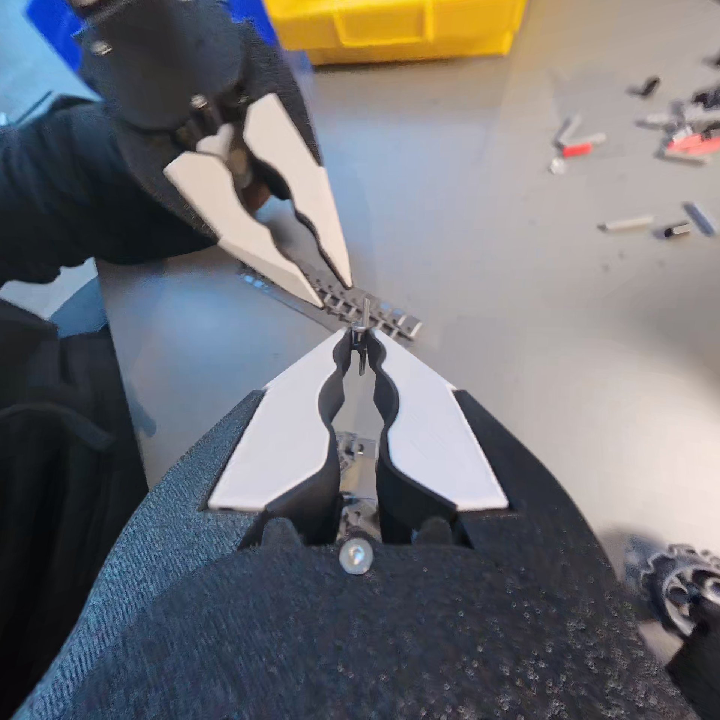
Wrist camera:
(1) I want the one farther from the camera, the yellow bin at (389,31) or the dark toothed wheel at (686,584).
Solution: The yellow bin
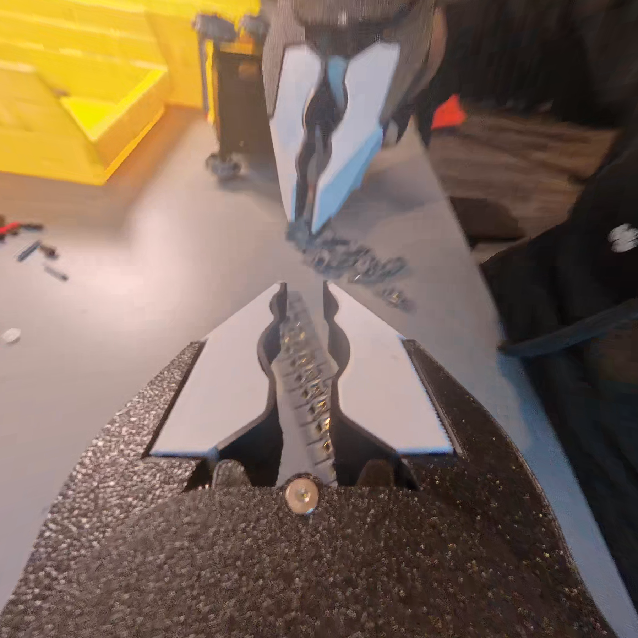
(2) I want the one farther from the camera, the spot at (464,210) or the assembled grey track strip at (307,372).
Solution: The spot at (464,210)
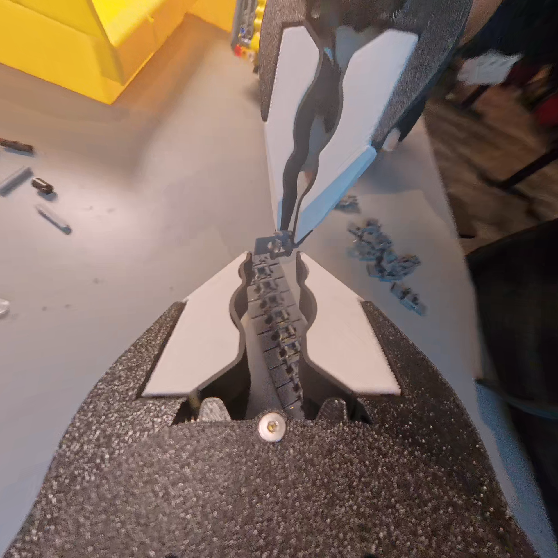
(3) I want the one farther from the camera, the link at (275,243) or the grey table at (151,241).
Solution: The grey table
